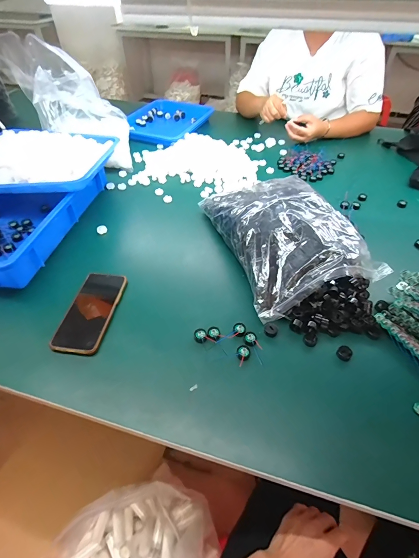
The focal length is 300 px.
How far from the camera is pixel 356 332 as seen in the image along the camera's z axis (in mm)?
485

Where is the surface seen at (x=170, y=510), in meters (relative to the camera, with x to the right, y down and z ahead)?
(-0.079, 0.464, 0.591)

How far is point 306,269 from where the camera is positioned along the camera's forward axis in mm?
494

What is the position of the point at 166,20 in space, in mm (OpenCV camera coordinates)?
(-65, -395, 451)

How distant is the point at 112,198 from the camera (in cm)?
76.1

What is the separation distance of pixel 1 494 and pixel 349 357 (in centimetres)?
112.4

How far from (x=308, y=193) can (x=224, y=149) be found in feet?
1.231

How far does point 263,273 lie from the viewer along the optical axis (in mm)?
511

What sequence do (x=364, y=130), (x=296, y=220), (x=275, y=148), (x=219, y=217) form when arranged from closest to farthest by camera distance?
(x=296, y=220) → (x=219, y=217) → (x=275, y=148) → (x=364, y=130)

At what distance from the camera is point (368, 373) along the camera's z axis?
438mm

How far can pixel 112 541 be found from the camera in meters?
0.562

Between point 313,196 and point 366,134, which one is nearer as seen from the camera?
point 313,196

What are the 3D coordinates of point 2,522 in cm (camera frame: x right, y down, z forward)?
(-62.4, 73.5, 89.2)

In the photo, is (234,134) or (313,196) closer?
(313,196)

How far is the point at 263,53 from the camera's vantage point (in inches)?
41.04

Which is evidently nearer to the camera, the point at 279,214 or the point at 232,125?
the point at 279,214

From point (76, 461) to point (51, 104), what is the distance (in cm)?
113.8

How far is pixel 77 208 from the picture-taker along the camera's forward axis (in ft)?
2.192

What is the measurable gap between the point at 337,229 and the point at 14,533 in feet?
4.072

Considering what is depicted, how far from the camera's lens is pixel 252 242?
21.25 inches

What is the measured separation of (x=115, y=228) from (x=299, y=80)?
0.837 m

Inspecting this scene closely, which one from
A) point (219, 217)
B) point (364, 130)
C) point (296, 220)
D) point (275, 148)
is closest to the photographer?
point (296, 220)

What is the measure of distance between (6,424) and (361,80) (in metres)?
1.623
